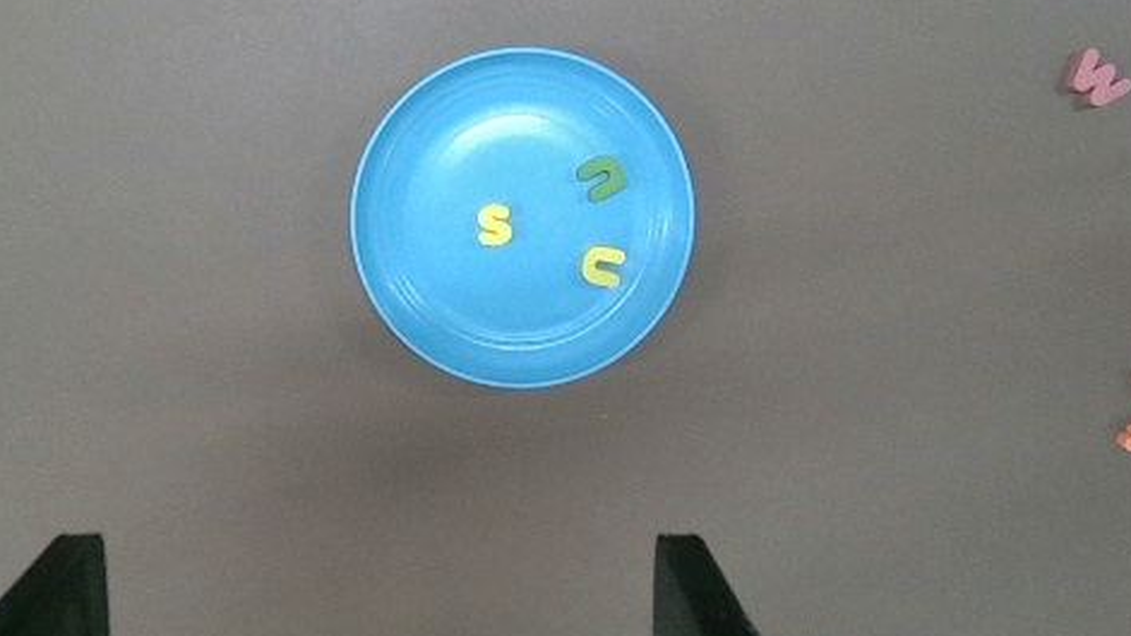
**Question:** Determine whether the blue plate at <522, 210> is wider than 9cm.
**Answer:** Yes.

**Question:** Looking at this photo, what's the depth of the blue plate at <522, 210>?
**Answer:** The depth is 55.1cm.

